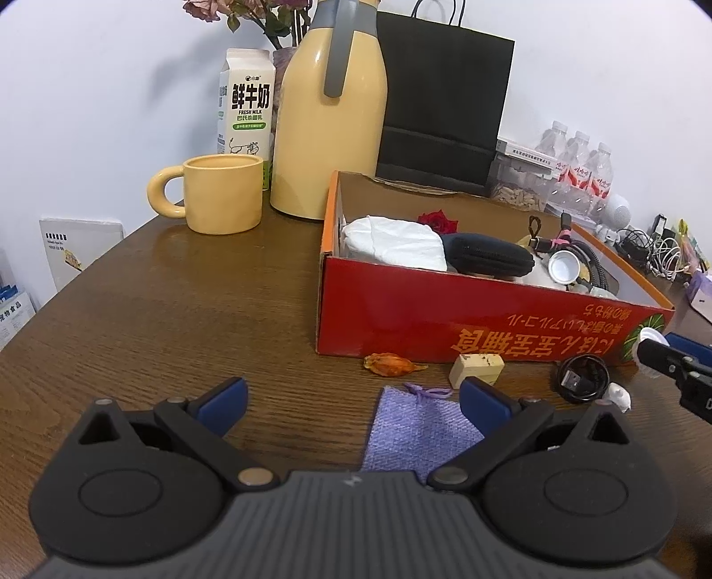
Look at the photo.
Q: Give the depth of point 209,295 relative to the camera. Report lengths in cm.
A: It's roughly 25.0 cm from the lens.
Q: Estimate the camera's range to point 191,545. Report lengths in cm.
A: I'd say 3.7 cm.
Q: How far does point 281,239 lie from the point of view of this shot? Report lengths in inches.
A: That's 14.0 in.
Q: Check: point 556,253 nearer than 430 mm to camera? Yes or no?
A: yes
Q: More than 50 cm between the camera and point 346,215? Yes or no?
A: no
